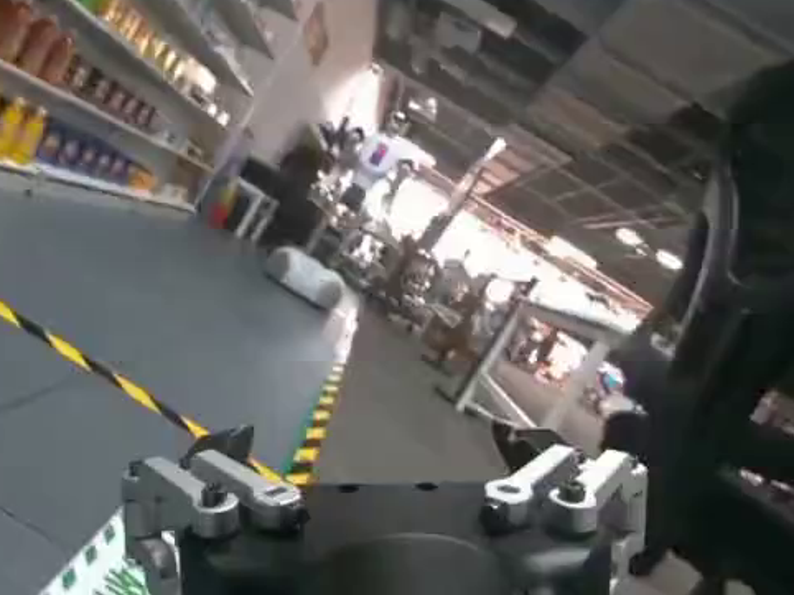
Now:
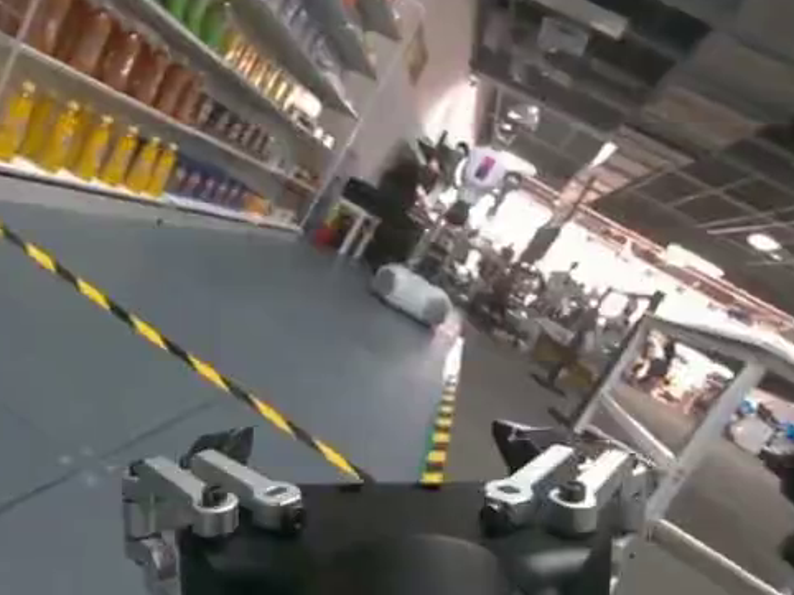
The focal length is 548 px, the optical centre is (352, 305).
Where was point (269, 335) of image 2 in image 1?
[145, 314]
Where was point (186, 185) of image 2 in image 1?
[61, 154]
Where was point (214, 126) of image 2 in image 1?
[92, 92]
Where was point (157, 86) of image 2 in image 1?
[20, 43]
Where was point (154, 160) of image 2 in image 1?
[19, 124]
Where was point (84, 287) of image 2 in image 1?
out of view
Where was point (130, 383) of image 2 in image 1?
out of view
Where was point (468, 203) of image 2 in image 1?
[362, 188]
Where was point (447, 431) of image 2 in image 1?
[328, 409]
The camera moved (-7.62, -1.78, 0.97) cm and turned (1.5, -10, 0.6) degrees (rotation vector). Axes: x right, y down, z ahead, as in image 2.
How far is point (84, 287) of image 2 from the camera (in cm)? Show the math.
Same point in image 1: out of view, so can't triangulate
Depth by eye ≈ 143.6 cm
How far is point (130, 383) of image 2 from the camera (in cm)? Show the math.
Same point in image 1: out of view, so can't triangulate
Depth by eye ≈ 111.5 cm
